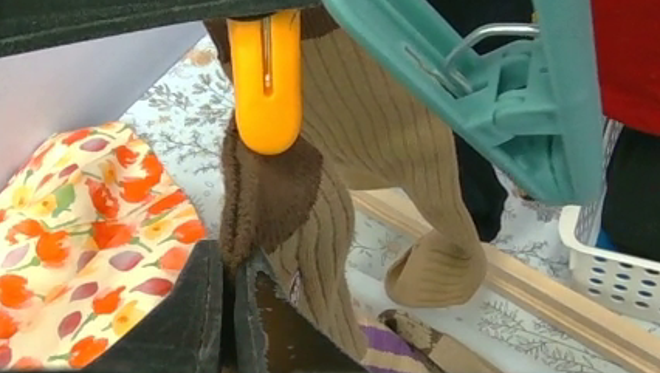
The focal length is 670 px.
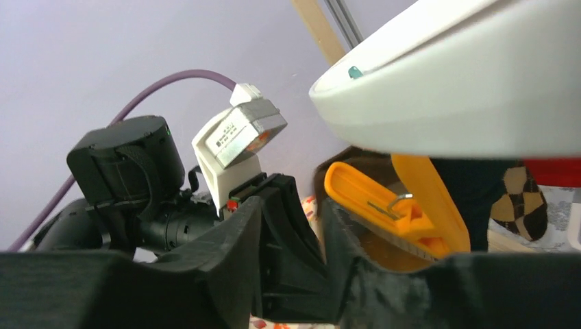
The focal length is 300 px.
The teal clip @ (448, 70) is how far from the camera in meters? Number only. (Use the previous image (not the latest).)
0.113
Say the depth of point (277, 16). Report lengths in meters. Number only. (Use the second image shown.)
0.669
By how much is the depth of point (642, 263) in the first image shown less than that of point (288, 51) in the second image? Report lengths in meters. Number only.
0.254
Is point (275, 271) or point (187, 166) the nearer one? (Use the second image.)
point (275, 271)
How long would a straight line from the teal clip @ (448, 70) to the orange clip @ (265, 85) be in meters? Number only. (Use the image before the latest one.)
0.047
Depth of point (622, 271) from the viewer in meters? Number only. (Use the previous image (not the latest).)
0.461
